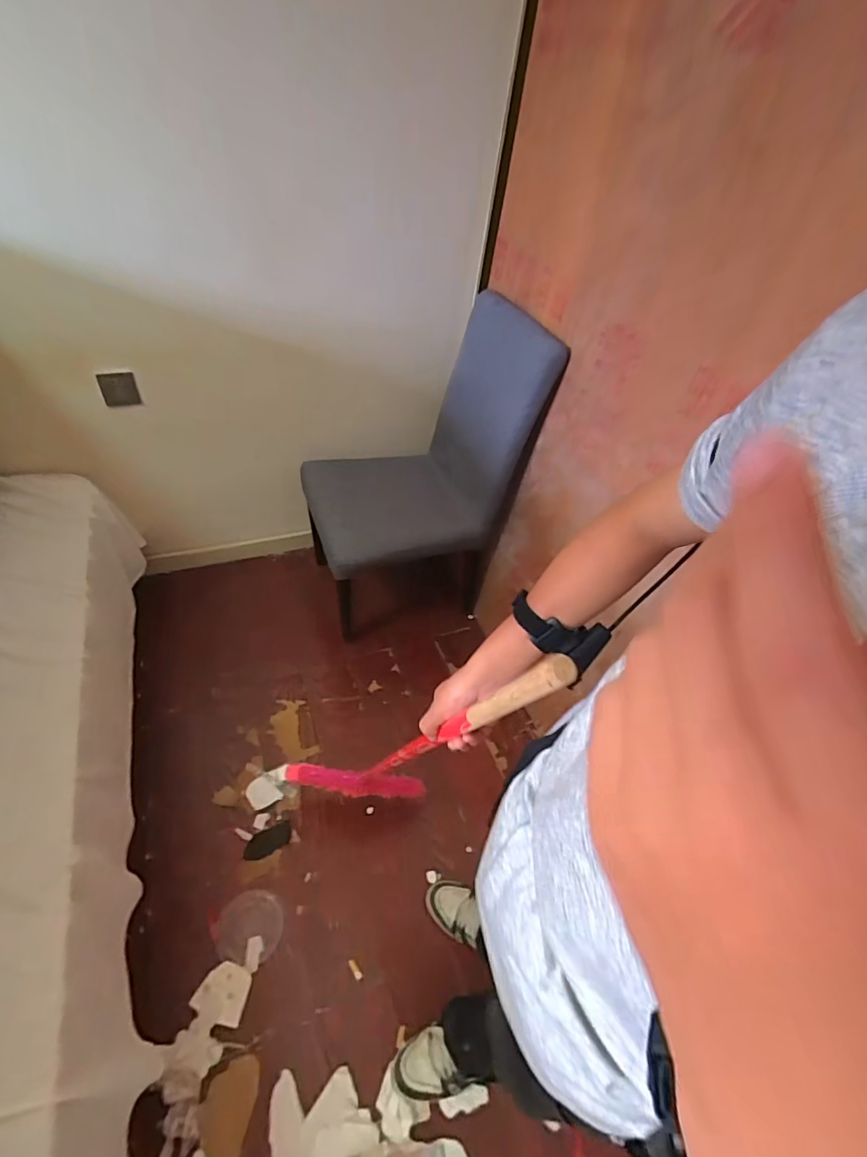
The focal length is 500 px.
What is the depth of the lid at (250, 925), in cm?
110.1
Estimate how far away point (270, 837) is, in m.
1.23
